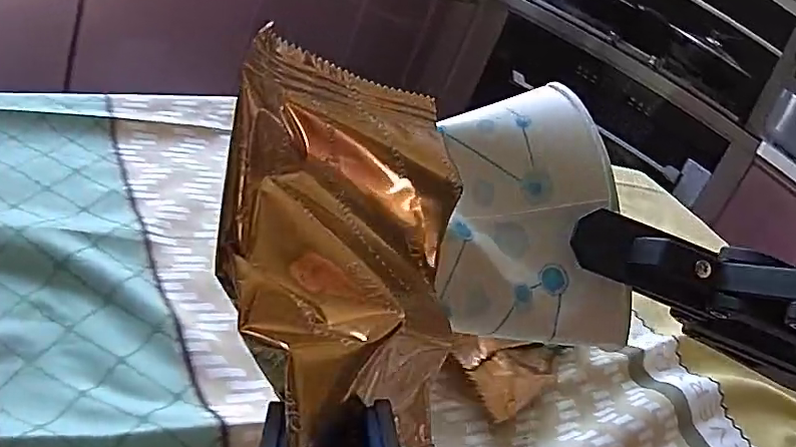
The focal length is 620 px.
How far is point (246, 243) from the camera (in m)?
0.123
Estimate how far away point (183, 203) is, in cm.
34.7
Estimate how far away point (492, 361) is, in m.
0.290
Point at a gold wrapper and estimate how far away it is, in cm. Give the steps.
Pixel: (343, 190)
Opposite edges: (219, 277), (433, 290)
Apparent span = sqrt((433 - 219)**2 + (290 - 277)**2) = 214 px
Real span ~ 4.5 cm
Depth = focal length * real span / apparent span = 620 * 4.5 / 214 = 13.0 cm
